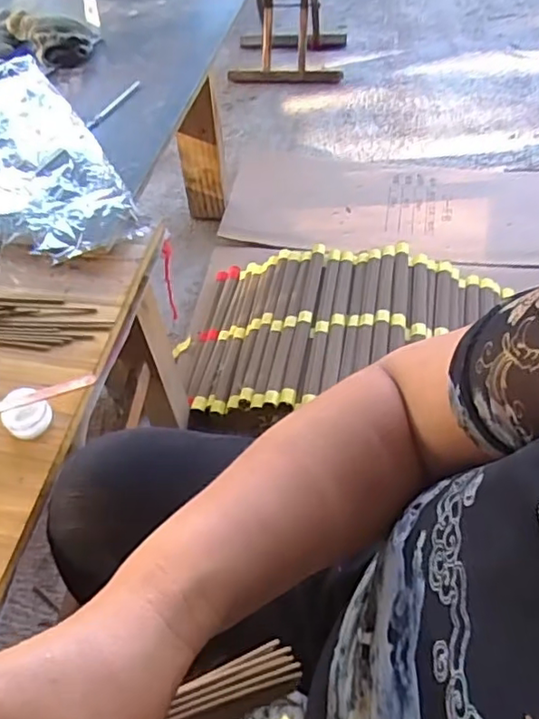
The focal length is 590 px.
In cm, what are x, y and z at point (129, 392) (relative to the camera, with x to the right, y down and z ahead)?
(-17.6, 4.1, 73.2)

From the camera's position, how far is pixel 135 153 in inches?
26.10

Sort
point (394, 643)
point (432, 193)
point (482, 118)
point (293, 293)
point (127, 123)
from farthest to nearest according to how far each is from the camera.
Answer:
point (482, 118) → point (432, 193) → point (293, 293) → point (127, 123) → point (394, 643)

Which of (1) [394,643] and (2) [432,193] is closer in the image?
(1) [394,643]

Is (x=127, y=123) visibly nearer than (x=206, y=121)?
Yes

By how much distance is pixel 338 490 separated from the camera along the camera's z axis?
0.897 feet

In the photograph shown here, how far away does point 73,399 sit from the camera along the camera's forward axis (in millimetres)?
495

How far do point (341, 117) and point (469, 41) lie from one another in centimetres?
49.4

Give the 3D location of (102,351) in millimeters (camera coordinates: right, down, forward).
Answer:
(-153, -8, 534)

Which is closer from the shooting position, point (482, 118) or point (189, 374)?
point (189, 374)

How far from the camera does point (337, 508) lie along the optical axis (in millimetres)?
272

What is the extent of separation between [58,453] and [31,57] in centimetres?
59.3

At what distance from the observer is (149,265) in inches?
24.11

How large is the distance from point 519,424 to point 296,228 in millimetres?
994

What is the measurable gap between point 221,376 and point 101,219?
40.1 cm

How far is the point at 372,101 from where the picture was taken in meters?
1.468

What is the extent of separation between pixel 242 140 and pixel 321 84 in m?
0.282

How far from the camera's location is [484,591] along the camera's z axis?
214mm

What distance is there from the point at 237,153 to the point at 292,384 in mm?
746

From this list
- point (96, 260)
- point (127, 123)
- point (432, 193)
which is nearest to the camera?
point (96, 260)

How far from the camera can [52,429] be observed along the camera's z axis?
48.3 cm

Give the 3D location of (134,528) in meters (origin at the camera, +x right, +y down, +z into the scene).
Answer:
(-0.097, 0.120, 0.420)

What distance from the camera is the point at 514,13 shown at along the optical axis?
1.646 meters
